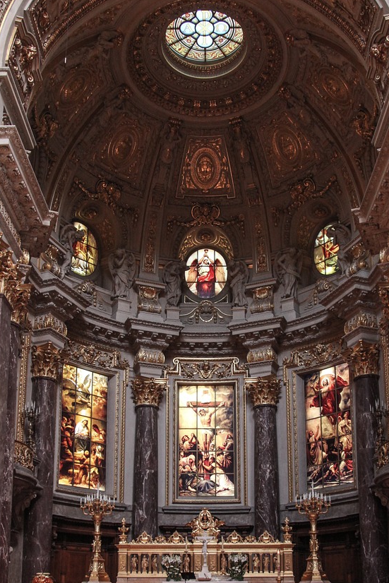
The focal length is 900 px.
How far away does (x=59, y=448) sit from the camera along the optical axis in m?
27.3

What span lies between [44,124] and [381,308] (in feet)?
37.1

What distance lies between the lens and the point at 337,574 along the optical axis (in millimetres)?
26574

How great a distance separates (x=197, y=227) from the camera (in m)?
32.4

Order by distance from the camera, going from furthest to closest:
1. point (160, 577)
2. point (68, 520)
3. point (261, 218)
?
point (261, 218) → point (68, 520) → point (160, 577)

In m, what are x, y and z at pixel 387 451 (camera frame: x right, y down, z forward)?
(5.08, 4.19, 23.83)

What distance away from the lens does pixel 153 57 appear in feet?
94.8

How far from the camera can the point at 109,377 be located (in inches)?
1177

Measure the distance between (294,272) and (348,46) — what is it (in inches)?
354

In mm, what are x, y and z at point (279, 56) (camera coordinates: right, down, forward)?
(2694, -7424, 28084)

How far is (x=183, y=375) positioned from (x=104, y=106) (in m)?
9.41

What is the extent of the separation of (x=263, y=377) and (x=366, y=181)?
7.28 metres

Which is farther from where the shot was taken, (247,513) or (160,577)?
(247,513)

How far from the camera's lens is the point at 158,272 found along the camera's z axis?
31.8 meters

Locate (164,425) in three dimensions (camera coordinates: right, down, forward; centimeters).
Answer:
(-99, 445, 3030)

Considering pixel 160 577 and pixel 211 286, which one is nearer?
pixel 160 577

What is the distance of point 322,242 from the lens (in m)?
30.6

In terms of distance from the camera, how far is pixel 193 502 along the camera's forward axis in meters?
29.3

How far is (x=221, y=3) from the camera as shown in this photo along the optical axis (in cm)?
2696

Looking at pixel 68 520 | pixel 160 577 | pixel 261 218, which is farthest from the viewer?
pixel 261 218

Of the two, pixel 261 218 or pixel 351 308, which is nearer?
pixel 351 308

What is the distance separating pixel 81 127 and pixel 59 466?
1058 cm

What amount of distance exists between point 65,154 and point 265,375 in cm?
970
